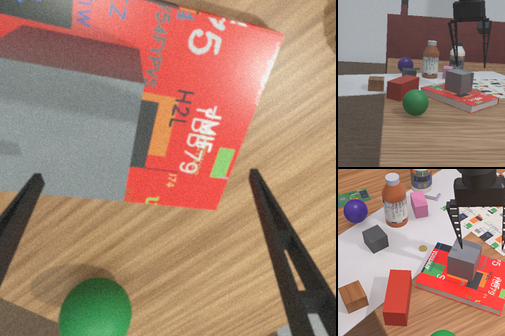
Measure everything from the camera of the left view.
Operator: Depth of the block seen at (58, 112) from the viewer?
Robot: 10.8 cm
Operator: how far away is the surface at (56, 39) from the camera in this shot
Robot: 13.0 cm
Operator: Could you estimate how far the surface at (112, 144) is from the camera?
Robot: 11.7 cm
Operator: What's the camera's distance to the ball seen at (95, 317)?
Robot: 22.6 cm
Operator: Tell me the distance from the viewpoint to the book seen at (179, 61).
Robot: 15.4 cm
Operator: Which of the surface at (329, 253) and the surface at (111, 300) is at the front, depth-wise?
Robot: The surface at (111, 300)
